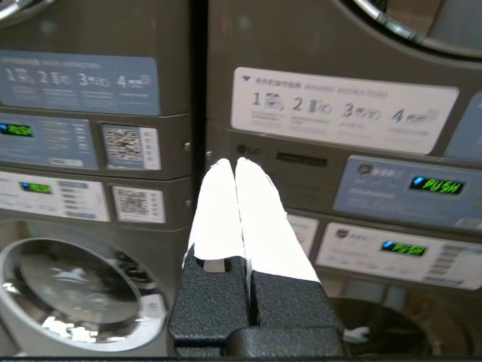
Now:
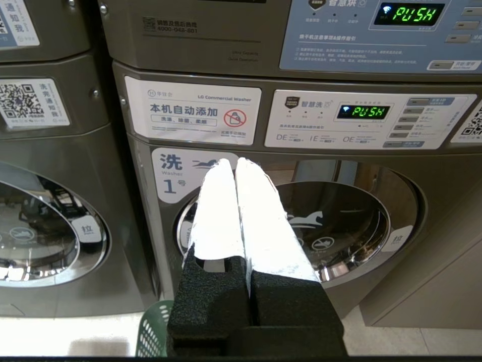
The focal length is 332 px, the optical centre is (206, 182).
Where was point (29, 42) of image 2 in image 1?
[153, 167]
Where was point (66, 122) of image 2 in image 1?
[161, 220]
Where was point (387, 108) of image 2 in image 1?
[424, 249]
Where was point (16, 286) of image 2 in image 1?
[81, 346]
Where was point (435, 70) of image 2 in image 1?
[464, 226]
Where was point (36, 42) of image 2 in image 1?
[158, 168]
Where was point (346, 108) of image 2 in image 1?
[387, 244]
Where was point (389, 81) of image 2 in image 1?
[425, 228]
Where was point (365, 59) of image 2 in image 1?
[403, 211]
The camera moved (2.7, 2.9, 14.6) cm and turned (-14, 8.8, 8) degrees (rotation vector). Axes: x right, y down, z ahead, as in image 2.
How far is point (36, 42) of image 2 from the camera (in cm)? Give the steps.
Match in image 1: (158, 168)
Lens distortion: small
Corrected for the turn = (158, 168) rotated by (14, -8.8, -8) degrees = (94, 94)
Shift in x = 94 - 36 = 58 px
Pixels from centre = 94 - 206 = -112 px
Depth = (focal length * move right - pixels from centre * move ahead) / shift = (332 * 2.7 - (-112) * 14.6) / 58 = (896.4 - (-1635.2)) / 58 = 2531.6 / 58 = 43.6 cm
